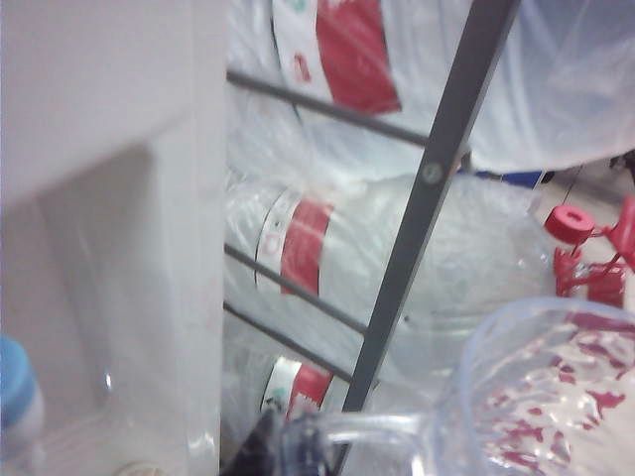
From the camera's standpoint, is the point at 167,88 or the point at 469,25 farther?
the point at 469,25

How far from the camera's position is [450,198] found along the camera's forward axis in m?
0.453

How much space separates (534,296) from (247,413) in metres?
0.507

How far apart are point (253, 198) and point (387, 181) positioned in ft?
0.619

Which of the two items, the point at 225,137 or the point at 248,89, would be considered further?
the point at 248,89

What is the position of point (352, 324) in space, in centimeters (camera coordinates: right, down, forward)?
(2.5, 8.0, 42.4)

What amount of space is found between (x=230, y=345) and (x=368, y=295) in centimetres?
30.1

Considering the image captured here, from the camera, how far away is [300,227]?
1.713 ft

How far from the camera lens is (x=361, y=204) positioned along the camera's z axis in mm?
491

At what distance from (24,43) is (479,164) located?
1.073ft

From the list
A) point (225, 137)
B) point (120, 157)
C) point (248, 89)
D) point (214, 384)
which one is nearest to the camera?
point (120, 157)

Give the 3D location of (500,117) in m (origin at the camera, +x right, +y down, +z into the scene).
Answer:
(0.116, -0.081, 0.301)

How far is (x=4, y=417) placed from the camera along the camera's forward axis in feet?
0.335

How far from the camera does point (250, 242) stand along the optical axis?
1.818 feet

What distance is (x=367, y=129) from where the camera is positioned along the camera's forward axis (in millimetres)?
354

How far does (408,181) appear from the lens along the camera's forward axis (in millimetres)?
477

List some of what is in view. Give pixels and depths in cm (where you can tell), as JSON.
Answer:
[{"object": "grey metal rack", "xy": [437, 178], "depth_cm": 28.9}, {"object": "cold water outlet", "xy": [15, 396]}, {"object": "mug", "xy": [545, 396]}]

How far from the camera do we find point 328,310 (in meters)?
0.439
